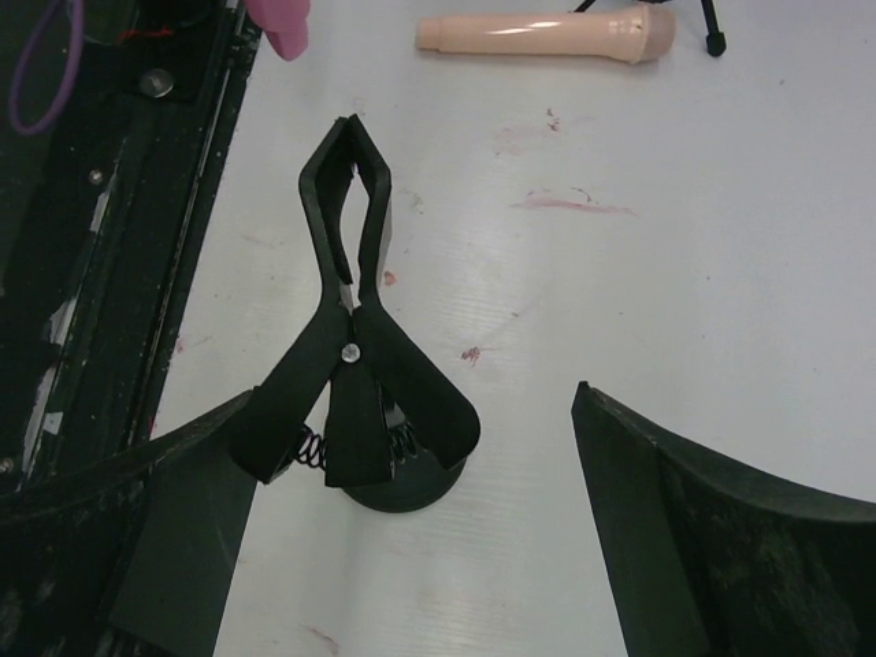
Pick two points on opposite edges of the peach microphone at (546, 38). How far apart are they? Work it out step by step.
True span: about 23.5 cm
Edges: (416, 46), (675, 32)
Apparent span = sqrt((675 - 416)^2 + (46 - 32)^2) = 259 px
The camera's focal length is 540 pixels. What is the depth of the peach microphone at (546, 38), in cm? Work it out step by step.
Depth = focal length * true span / apparent span = 540 * 23.5 / 259 = 49.0 cm
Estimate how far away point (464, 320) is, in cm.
43.9
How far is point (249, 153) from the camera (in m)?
0.469
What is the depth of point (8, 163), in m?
0.453
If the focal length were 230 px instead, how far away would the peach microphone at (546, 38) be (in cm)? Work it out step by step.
Depth = focal length * true span / apparent span = 230 * 23.5 / 259 = 20.9 cm
